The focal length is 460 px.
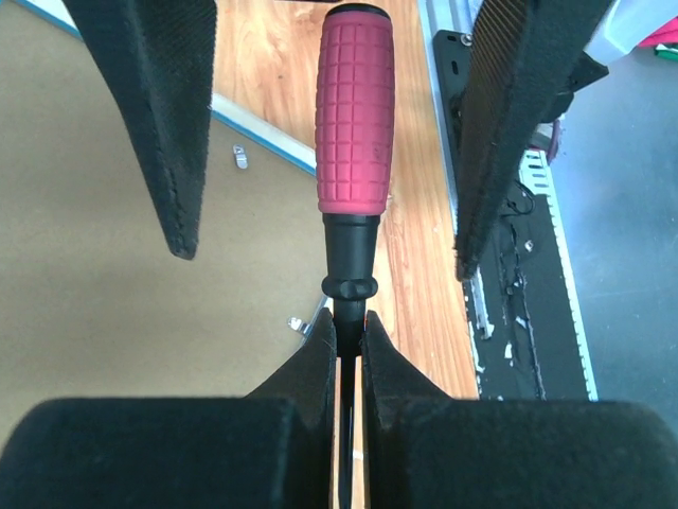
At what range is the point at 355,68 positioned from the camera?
0.383 feet

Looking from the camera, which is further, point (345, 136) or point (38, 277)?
point (38, 277)

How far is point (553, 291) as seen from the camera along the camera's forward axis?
434 millimetres

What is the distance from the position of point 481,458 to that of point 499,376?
1.310 feet

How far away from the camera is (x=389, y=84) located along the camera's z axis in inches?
4.75

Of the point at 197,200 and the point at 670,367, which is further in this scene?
the point at 670,367

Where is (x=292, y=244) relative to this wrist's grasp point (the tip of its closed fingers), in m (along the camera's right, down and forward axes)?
(-0.040, -0.028, 0.210)

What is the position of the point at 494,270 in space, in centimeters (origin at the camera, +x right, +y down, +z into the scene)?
(14.4, 1.5, 42.1)

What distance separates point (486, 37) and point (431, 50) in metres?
0.39

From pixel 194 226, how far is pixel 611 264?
1.557 feet

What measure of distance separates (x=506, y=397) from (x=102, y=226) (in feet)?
1.15

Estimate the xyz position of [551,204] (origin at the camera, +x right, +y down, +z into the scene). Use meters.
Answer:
(0.218, -0.052, 0.461)

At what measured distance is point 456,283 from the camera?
406mm

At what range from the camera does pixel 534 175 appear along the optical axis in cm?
46.4

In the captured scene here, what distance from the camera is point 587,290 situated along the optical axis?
1.471 feet

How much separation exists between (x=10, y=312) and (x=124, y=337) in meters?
0.07

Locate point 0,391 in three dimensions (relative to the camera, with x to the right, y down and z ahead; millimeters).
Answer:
(-204, 83, 278)

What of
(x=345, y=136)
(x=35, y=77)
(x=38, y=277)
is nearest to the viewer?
(x=345, y=136)

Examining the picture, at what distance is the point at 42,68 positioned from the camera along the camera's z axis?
33.3cm

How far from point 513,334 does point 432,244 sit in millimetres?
111

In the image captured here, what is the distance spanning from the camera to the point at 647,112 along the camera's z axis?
549 millimetres

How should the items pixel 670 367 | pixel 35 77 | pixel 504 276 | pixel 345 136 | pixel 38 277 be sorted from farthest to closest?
pixel 670 367 > pixel 504 276 > pixel 35 77 > pixel 38 277 > pixel 345 136

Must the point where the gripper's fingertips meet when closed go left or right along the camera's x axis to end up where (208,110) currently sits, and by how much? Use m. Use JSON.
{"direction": "left", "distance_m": 0.039}

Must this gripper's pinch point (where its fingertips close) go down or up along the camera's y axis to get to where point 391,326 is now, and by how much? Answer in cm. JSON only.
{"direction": "down", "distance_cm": 3.9}

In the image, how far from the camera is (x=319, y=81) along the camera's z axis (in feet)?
0.40

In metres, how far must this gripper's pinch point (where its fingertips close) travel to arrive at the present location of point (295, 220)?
0.22

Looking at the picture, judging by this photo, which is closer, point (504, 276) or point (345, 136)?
point (345, 136)
